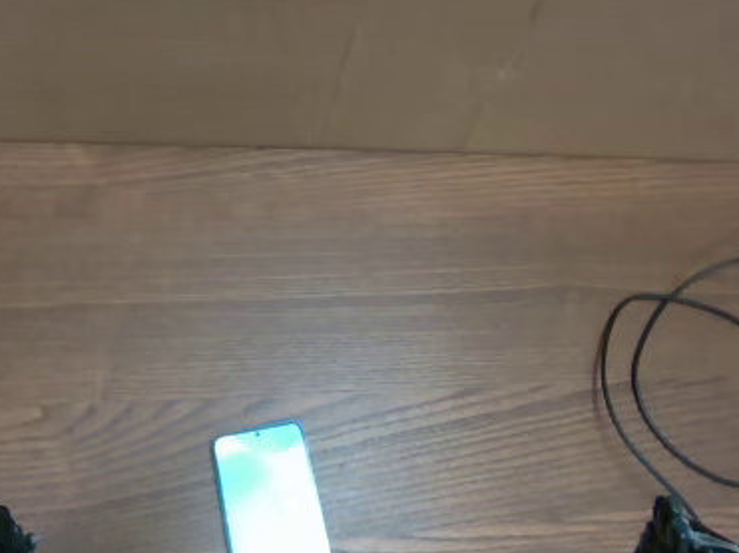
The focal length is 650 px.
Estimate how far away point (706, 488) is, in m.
0.595
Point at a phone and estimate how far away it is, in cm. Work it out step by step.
Position in the image: (277, 534)
Endpoints: (228, 541), (324, 522)
Size in the image = sqrt((324 - 228)^2 + (541 - 522)^2) = 98 px
Physical size ≈ 7.6 cm
Distance = focal length * physical size / size in the image = 650 * 7.6 / 98 = 50.4 cm
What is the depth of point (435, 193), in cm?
66.5
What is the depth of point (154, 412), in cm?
53.5
